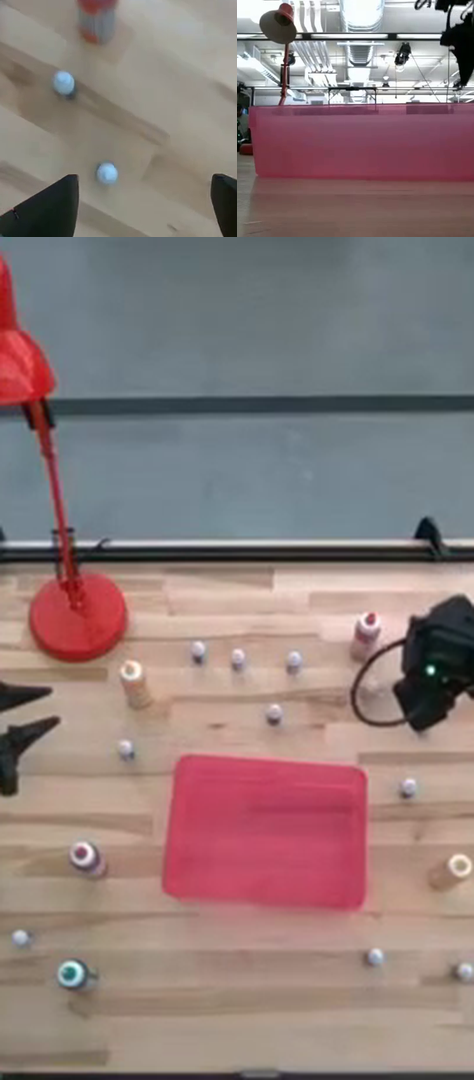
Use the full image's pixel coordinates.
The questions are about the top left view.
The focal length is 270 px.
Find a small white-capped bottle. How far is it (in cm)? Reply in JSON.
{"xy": [106, 173], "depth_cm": 26.2}
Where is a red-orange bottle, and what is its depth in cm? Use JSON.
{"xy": [97, 19], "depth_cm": 22.3}
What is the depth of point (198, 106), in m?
0.286
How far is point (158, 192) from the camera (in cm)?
28.0
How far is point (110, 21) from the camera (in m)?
0.233
